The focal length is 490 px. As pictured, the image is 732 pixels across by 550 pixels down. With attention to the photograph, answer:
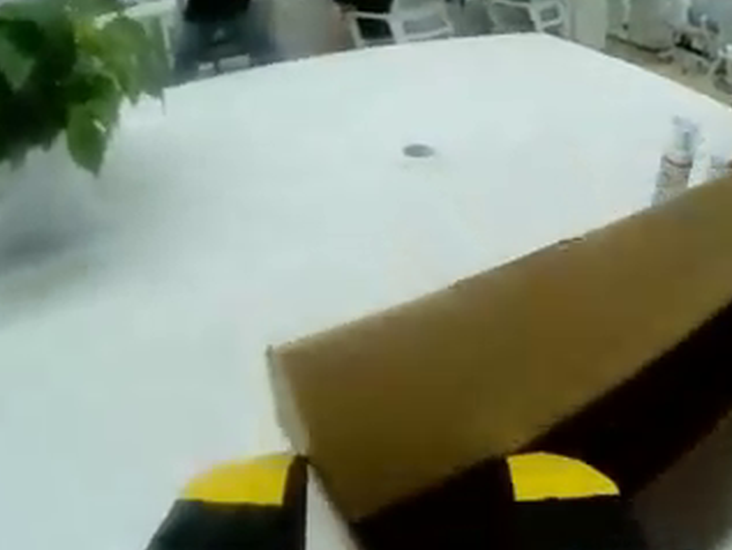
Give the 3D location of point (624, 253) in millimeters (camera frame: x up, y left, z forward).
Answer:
(5, -69, 118)

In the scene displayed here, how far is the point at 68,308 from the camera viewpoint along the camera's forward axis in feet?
1.362

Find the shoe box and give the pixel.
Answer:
[661,407]

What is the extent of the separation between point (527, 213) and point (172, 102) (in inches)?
29.12

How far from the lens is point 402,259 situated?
44.2cm

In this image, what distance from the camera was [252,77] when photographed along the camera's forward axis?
0.955 metres

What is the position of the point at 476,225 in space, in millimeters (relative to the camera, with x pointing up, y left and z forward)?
(49, -110, 474)

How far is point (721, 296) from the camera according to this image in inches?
4.60

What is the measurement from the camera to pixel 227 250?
47.2 centimetres

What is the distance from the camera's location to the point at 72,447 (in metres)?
0.295

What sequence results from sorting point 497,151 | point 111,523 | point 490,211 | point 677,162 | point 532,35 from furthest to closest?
point 532,35, point 497,151, point 490,211, point 677,162, point 111,523

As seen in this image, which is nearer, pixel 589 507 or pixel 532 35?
pixel 589 507

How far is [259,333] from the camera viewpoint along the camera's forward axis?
1.244 feet

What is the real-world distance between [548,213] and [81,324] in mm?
475

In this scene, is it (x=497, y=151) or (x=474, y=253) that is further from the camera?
(x=497, y=151)

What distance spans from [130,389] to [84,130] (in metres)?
0.247

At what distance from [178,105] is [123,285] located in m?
0.555

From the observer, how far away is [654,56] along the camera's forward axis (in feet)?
11.814
